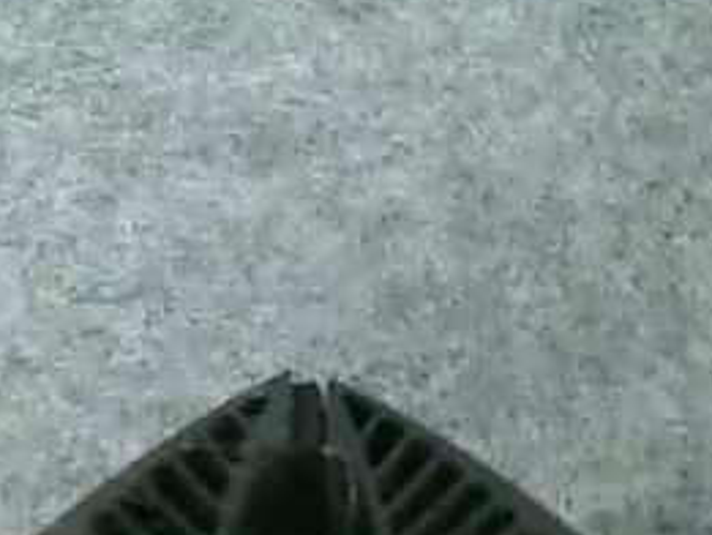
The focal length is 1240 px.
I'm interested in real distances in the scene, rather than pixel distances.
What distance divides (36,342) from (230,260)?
0.101 ft

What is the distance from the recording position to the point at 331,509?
4.92 inches

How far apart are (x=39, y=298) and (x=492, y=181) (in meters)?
0.072

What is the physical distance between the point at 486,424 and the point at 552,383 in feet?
0.039

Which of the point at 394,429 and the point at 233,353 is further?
the point at 233,353

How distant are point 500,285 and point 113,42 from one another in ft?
0.246

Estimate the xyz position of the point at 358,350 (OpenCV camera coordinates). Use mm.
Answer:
(0, 13, 186)

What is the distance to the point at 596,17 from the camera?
206 mm

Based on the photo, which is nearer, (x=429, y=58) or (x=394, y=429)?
(x=394, y=429)

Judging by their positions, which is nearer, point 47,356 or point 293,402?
point 293,402

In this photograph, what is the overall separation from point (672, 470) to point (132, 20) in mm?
112

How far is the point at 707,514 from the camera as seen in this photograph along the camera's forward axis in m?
0.177

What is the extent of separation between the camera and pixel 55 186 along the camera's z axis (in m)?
0.195

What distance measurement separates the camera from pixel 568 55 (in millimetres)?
203

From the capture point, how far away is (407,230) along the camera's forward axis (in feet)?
0.633

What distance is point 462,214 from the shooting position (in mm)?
194

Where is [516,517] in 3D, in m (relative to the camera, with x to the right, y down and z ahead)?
(0.014, 0.022, 0.108)

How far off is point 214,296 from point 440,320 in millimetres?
35

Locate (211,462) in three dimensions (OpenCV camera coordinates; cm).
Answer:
(-1.4, 1.8, 11.8)

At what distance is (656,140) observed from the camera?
0.650 feet

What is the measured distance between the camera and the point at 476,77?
0.664ft
